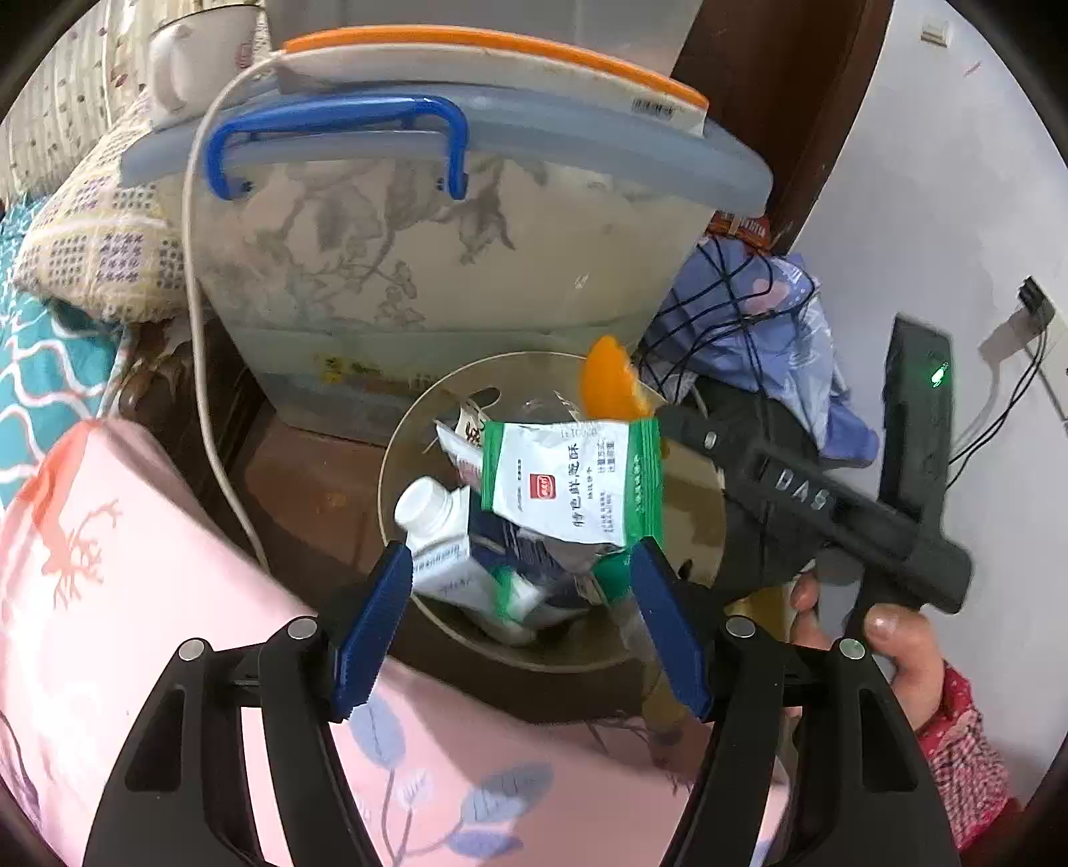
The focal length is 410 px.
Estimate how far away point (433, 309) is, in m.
0.262
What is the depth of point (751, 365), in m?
0.498
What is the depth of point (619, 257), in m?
0.222
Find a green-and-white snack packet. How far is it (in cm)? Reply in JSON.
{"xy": [587, 483], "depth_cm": 18.6}
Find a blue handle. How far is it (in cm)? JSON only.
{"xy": [368, 109], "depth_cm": 12.2}
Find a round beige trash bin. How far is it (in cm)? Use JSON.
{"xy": [535, 387], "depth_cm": 30.4}
